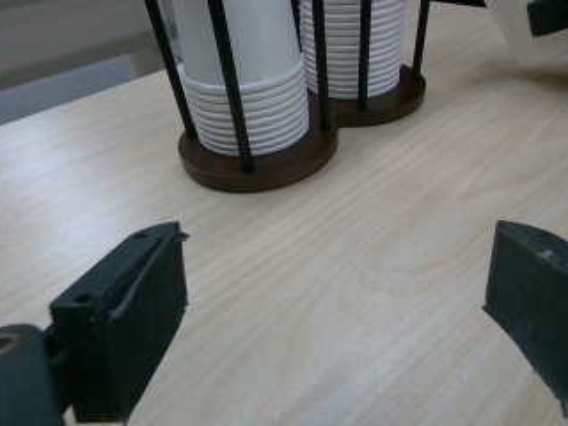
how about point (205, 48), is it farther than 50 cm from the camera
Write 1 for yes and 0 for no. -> 0
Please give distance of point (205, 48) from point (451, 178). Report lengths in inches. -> 6.0
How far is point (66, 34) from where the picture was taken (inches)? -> 46.6
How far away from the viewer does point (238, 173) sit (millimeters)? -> 221
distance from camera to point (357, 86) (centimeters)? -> 27.1
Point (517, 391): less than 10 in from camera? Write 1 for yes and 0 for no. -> 1
